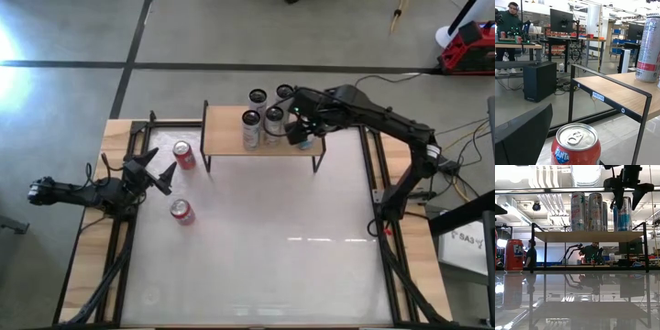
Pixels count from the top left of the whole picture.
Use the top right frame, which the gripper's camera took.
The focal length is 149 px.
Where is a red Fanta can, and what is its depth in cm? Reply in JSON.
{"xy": [574, 144], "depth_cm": 17.7}
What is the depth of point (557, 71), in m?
3.584
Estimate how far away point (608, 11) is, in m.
5.025
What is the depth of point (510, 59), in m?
2.685
